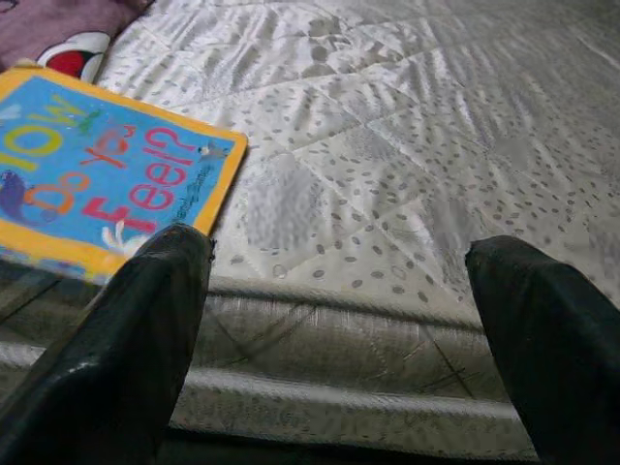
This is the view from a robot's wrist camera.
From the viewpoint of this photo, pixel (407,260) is 28.2 cm away.
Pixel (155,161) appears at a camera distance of 27.9 cm.
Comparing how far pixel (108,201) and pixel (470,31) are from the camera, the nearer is pixel (108,201).
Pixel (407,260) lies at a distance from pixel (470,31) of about 56.7 cm.
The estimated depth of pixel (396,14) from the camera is 64.4 cm.
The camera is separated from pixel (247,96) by 37.9 cm.
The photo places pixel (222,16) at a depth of 48.9 cm.
